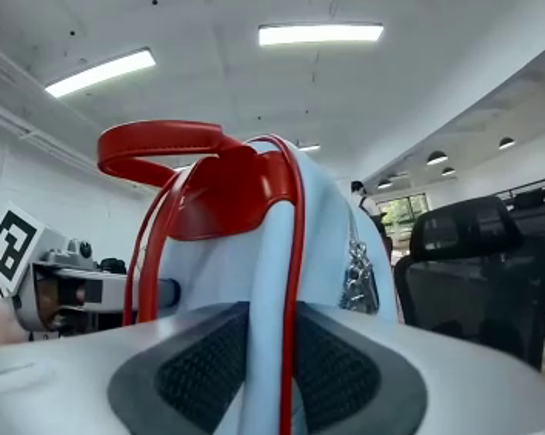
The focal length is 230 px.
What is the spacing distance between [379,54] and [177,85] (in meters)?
3.37

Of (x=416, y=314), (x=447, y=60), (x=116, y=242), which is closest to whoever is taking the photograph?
(x=416, y=314)

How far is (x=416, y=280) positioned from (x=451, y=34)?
3.23m

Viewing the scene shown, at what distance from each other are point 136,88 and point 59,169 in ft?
6.72

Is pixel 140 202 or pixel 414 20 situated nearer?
pixel 414 20

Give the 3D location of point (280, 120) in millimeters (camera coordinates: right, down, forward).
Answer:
(198, -2225, 5043)

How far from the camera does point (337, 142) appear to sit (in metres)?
6.10

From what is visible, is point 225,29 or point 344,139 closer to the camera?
point 225,29

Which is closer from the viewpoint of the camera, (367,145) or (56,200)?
(56,200)

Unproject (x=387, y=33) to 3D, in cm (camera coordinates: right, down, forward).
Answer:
(171.8, -266.9, 258.4)

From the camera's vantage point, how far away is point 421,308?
727 millimetres

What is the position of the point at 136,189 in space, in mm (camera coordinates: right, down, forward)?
(-3388, -626, 5271)

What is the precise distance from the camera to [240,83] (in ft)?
11.62

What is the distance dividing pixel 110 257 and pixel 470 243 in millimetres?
5459

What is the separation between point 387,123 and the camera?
401.1 cm

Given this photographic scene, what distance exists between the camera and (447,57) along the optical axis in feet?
7.10

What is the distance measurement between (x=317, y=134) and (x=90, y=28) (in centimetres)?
541.2

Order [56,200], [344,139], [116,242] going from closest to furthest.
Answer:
1. [56,200]
2. [116,242]
3. [344,139]

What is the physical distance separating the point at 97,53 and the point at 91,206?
2984 millimetres

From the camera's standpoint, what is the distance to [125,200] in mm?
5046

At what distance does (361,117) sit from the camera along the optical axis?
16.149 feet

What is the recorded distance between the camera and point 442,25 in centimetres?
198.0

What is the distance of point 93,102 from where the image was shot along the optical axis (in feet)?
10.07
